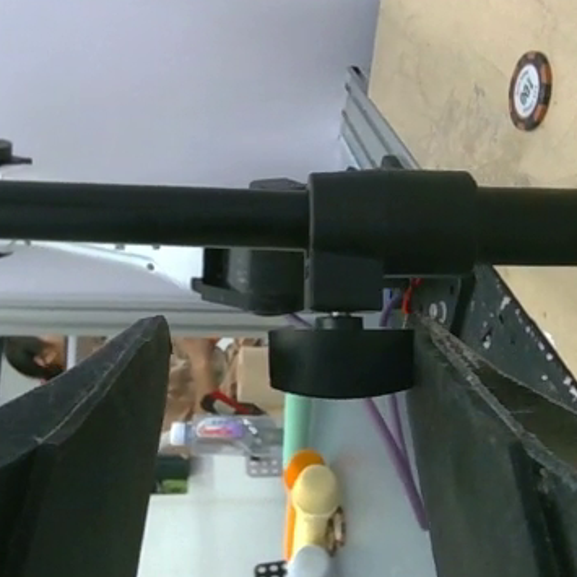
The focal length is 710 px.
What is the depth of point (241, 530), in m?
2.875
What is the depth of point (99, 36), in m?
0.691
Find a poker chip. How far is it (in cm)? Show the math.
Pixel: (530, 85)
Edges: (531, 52), (531, 129)
Span in pixels = 129 − 52 = 77 px
True span ≈ 3.9 cm
Depth = focal length × true span / span in pixels = 710 × 3.9 / 77 = 36.0 cm
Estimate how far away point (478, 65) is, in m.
0.425
